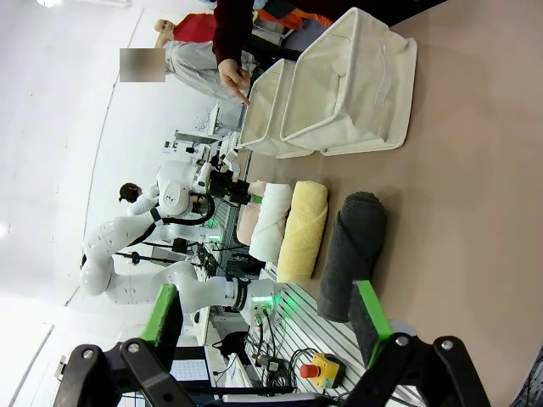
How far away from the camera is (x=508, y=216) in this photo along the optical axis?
0.915 feet

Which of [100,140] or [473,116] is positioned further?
[100,140]

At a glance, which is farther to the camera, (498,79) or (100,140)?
(100,140)

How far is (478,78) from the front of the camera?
33.4cm

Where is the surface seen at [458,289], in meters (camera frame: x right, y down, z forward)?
(0.234, 0.100, 0.327)

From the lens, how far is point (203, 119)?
4.595 metres

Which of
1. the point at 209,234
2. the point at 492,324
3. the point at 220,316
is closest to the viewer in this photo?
the point at 492,324

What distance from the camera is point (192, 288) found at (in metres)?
1.010

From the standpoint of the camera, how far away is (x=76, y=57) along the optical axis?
374.6 centimetres

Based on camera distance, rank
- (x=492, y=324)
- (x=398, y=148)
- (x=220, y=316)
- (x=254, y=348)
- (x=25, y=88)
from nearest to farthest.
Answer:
(x=492, y=324) < (x=398, y=148) < (x=254, y=348) < (x=220, y=316) < (x=25, y=88)

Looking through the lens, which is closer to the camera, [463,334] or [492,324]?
[492,324]

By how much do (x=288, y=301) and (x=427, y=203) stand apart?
0.739m

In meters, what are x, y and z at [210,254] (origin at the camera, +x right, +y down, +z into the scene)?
(-0.452, 0.335, 2.241)

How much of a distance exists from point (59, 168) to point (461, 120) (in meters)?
5.135

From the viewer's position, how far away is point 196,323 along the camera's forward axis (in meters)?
2.423

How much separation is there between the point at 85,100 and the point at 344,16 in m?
4.837

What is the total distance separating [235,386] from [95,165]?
4203mm

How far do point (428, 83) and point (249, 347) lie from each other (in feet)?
3.876

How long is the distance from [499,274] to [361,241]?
21.9 cm

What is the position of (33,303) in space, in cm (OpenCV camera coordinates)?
(-334.9, 132.5, 325.0)

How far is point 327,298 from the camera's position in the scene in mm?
475

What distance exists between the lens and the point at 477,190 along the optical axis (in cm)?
32.8

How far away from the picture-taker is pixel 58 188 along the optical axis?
13.206 ft
